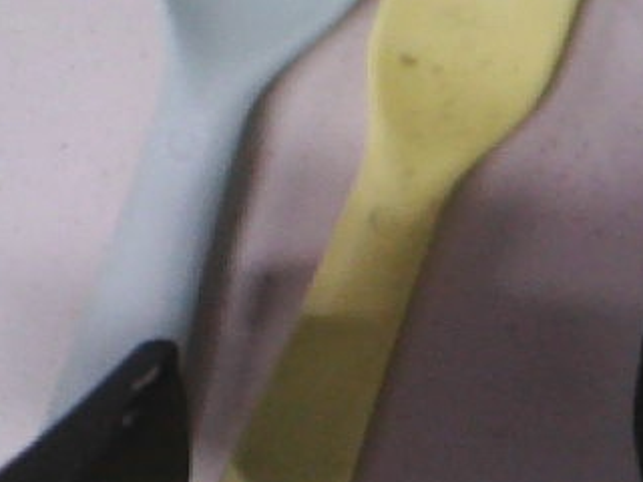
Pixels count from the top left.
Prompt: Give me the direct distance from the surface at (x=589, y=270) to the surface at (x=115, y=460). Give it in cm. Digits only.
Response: 7.0

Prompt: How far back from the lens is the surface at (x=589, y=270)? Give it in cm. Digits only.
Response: 13.4

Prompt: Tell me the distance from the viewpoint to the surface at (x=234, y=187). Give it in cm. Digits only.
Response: 13.9

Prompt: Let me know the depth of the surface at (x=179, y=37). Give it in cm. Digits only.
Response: 13.5

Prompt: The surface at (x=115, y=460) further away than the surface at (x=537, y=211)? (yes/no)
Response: No

